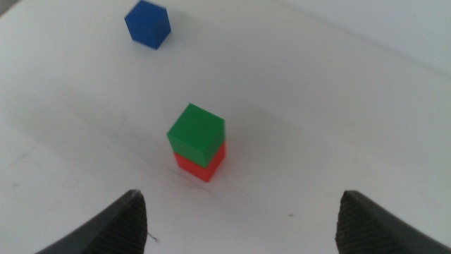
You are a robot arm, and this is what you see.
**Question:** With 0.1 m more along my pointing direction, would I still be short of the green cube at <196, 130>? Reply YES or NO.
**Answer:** YES

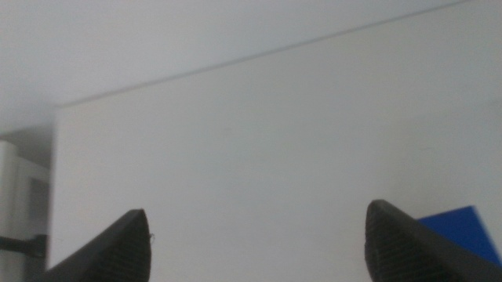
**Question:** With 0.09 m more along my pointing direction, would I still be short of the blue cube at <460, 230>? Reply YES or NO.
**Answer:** YES

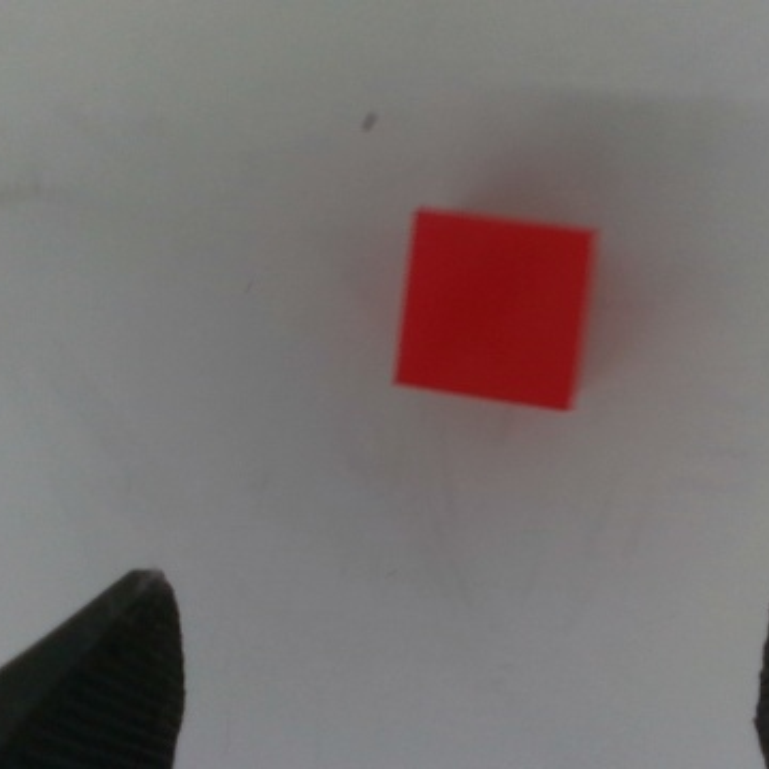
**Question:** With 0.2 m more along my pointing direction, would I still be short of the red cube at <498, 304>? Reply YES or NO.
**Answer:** NO

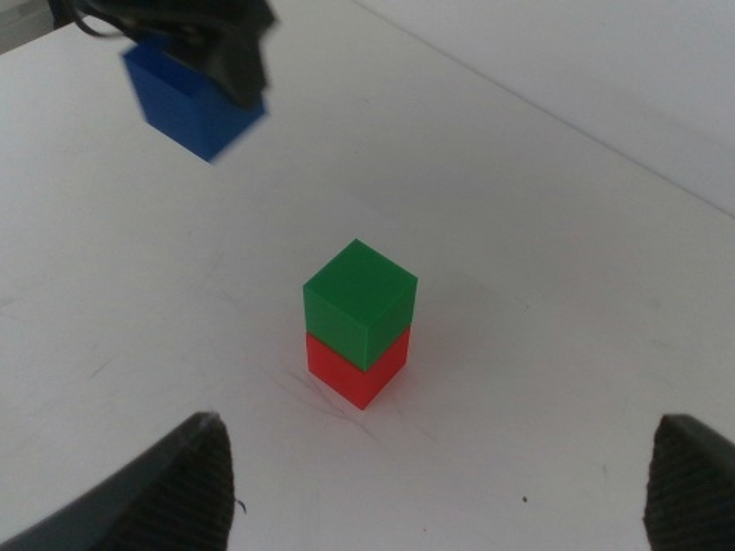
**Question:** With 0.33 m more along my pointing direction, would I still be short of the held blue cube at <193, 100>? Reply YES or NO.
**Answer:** NO

